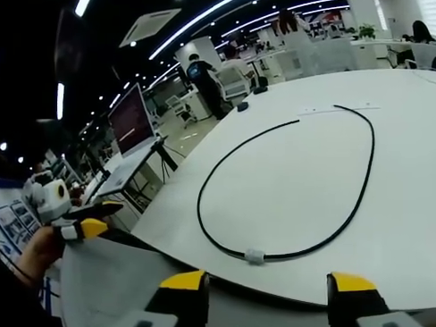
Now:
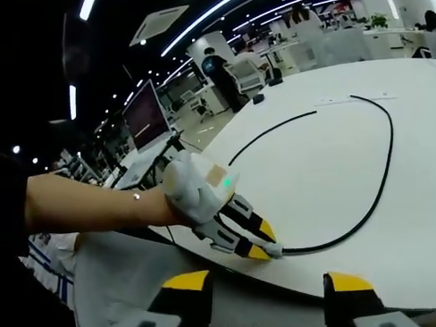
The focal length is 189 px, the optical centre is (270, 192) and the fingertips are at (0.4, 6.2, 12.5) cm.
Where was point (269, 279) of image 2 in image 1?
[251, 284]
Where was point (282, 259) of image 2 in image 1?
[264, 265]
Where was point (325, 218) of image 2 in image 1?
[306, 224]
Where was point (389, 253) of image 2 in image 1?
[370, 257]
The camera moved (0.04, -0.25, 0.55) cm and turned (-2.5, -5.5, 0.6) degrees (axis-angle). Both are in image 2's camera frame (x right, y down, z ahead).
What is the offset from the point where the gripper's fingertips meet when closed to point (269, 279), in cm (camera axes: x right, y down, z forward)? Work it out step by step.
Match in image 1: (251, 284)
Lens distortion: small
Without the rotation = (251, 284) rotated by (2.5, 5.5, -0.6) degrees = (270, 274)
Parallax in y = 274 - 279 = -5 px, too small to triangulate
Depth: about 26.8 cm
Right of the camera: about -0.2 cm
Down from the camera: about 13.3 cm
Offset = (right, down, depth) - fingertips = (-0.2, 13.3, 26.8) - (0.4, 6.2, 12.5) = (-0.6, 7.1, 14.3) cm
Between the fingers? no
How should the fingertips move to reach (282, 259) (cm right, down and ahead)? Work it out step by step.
Match in image 1: (264, 265)
Lens distortion: small
Without the rotation = (264, 265) rotated by (2.5, 5.5, -0.6) degrees = (283, 256)
Parallax in y = 256 - 259 = -3 px, too small to triangulate
Depth: about 28.2 cm
Right of the camera: about 1.9 cm
Down from the camera: about 10.5 cm
Offset = (right, down, depth) - fingertips = (1.9, 10.5, 28.2) - (0.4, 6.2, 12.5) = (1.5, 4.3, 15.7) cm
Between the fingers? no
